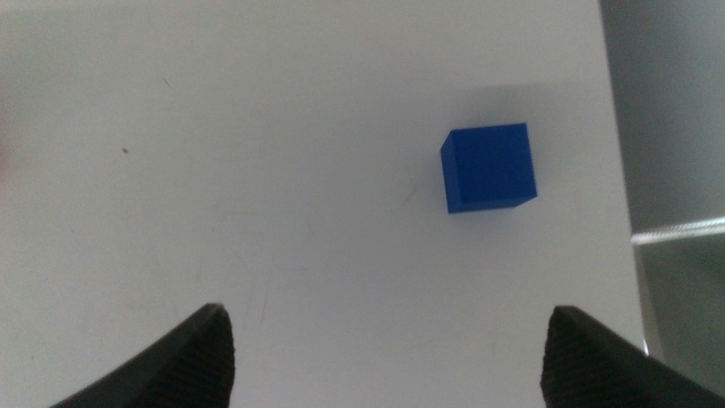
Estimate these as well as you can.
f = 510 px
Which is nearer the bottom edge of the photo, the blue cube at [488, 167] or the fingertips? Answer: the fingertips
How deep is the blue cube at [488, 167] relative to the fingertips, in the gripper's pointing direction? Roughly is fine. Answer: 0.21 m
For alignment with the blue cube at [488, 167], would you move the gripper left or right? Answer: right
